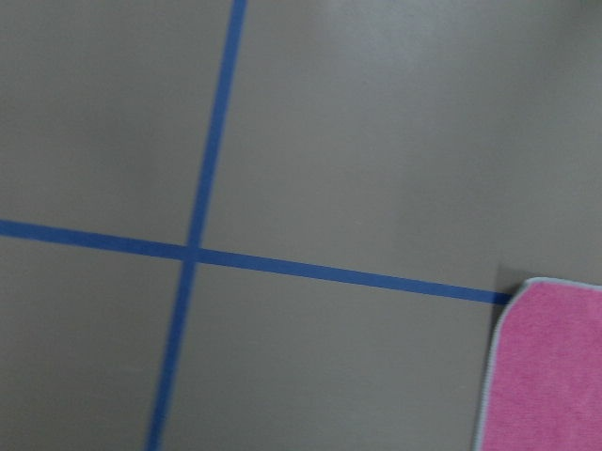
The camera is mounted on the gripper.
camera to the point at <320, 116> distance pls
That's 32.8 cm.

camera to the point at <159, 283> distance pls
That's 29.5 cm.

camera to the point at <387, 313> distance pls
That's 34.5 cm.

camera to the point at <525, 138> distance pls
That's 38.2 cm.

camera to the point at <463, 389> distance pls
That's 36.7 cm.

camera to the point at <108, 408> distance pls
That's 28.7 cm.

